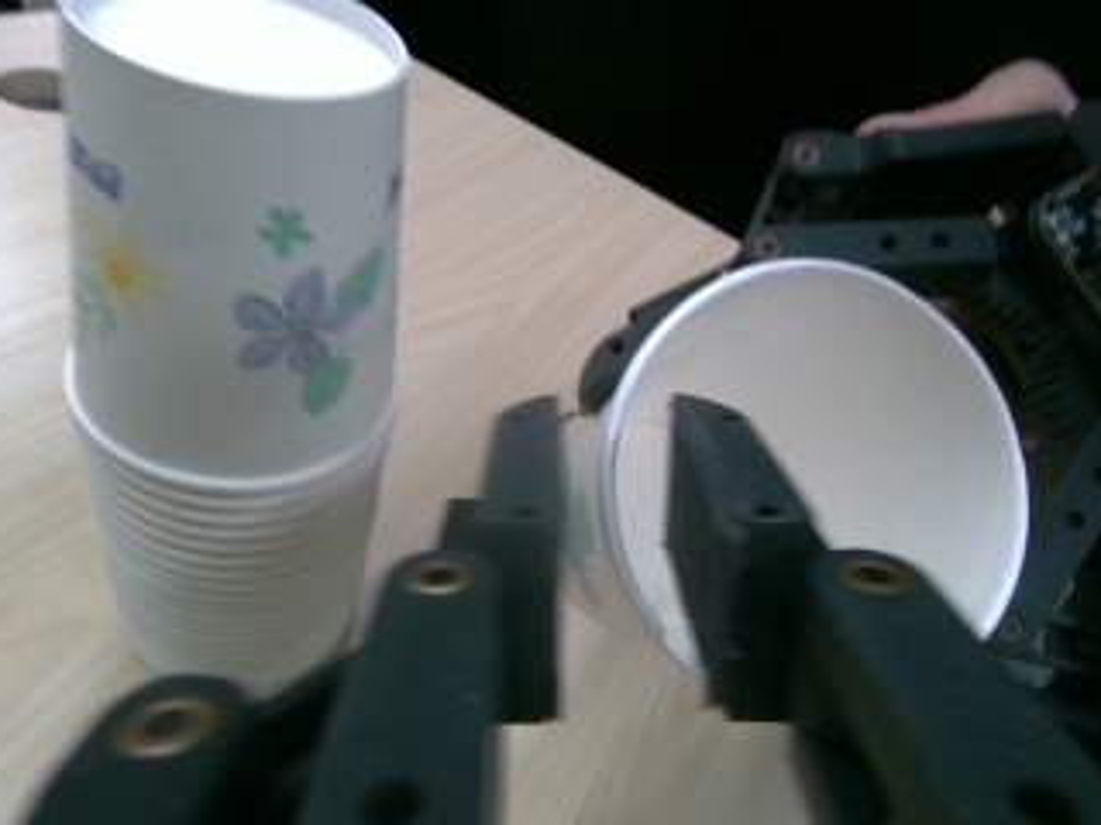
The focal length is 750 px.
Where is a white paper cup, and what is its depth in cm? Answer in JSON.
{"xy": [235, 94], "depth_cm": 10.8}
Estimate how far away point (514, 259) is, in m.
0.424
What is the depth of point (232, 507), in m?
0.160
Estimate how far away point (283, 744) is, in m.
0.065
